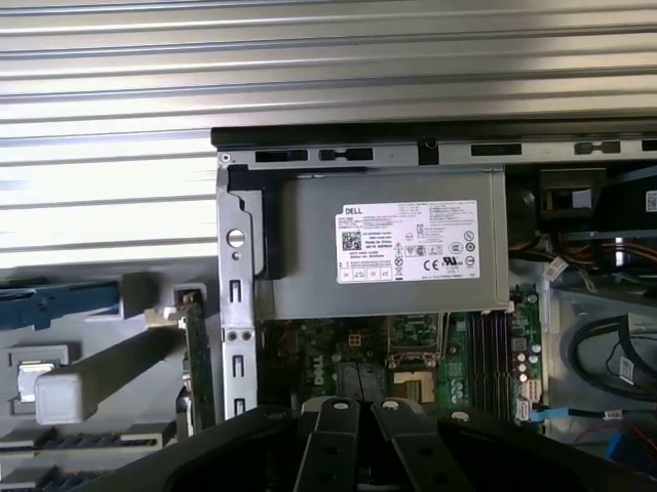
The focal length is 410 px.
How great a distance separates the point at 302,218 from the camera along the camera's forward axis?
220mm

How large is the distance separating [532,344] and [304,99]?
306 millimetres

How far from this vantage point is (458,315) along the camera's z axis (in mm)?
363

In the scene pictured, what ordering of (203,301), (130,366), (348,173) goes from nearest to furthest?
1. (348,173)
2. (130,366)
3. (203,301)

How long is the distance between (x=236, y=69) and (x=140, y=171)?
0.427 feet

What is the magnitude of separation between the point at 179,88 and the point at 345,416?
0.358 meters

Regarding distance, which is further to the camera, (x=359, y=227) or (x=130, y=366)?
(x=130, y=366)

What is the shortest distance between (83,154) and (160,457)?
1.215ft

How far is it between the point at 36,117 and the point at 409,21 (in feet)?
1.170

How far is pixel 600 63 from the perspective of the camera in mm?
373

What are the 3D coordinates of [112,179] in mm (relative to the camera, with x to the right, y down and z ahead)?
(-200, -66, 372)

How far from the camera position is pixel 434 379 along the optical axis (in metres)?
0.365

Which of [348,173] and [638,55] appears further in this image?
[638,55]

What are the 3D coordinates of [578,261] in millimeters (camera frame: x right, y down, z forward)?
(209, 9, 337)

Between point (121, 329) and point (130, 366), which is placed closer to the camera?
point (130, 366)

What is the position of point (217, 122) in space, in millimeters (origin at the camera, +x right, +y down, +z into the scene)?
(-103, -118, 372)

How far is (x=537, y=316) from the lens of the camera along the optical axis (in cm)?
36.7

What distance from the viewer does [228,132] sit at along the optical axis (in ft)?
0.676

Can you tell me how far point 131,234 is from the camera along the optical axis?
37.3 centimetres

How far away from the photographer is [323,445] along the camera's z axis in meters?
0.090

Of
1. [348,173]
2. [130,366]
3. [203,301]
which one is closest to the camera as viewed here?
[348,173]

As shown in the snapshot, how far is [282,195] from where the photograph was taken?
0.219 meters

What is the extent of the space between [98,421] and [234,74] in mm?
342
